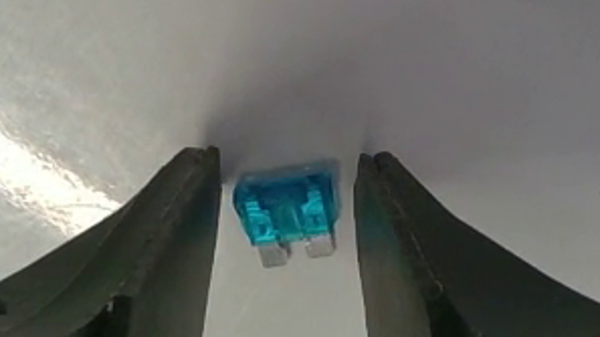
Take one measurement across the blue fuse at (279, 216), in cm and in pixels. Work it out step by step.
Real span ≈ 1.8 cm
Edges: (242, 222), (338, 207)
Span in the image = sqrt((338 - 242)^2 + (222 - 207)^2) = 97 px
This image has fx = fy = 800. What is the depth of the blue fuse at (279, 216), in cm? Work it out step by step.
Depth = focal length * real span / span in the image = 800 * 1.8 / 97 = 14.8 cm
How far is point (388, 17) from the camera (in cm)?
14.0
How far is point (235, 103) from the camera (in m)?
0.15
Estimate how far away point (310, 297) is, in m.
0.16
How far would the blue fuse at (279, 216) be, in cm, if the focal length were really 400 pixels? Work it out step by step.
Depth = focal length * real span / span in the image = 400 * 1.8 / 97 = 7.4 cm
